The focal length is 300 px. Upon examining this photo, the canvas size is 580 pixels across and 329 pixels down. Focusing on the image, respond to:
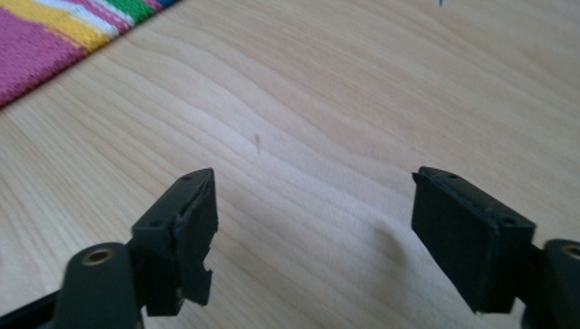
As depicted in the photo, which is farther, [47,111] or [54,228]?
[47,111]

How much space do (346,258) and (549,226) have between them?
0.271 ft

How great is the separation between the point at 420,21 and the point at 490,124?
7.7 centimetres

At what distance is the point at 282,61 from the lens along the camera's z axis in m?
0.160

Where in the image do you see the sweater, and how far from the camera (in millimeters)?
(60, 30), 162 millimeters

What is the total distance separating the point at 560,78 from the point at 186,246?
0.196 m

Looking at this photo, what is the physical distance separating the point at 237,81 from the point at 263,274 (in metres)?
0.096

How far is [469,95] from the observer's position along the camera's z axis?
0.486 ft

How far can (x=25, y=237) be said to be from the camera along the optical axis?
11.5cm

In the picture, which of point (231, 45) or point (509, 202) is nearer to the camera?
point (509, 202)

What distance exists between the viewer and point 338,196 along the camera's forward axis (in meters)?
0.123

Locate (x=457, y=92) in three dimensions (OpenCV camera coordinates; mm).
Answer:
(85, -36, 149)

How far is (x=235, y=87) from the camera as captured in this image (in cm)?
15.1

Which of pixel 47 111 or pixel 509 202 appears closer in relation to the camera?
pixel 509 202

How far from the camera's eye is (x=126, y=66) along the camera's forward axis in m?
0.158

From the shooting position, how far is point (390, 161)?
13.1 centimetres

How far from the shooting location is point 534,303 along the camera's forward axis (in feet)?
0.199

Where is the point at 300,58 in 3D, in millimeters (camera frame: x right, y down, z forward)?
(6, -57, 161)
